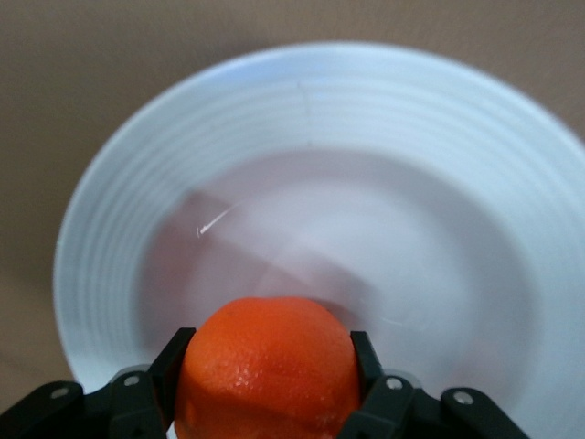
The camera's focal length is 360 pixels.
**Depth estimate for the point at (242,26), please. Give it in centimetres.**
It's roughly 12.8 cm from the lens.

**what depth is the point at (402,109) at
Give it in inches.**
Estimated at 4.7 in.

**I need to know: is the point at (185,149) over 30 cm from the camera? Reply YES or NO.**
NO.

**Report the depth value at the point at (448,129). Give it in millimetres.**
Close to 120 mm.

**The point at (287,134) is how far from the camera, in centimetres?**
13.2 cm.

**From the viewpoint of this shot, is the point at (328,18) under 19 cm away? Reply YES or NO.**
YES.

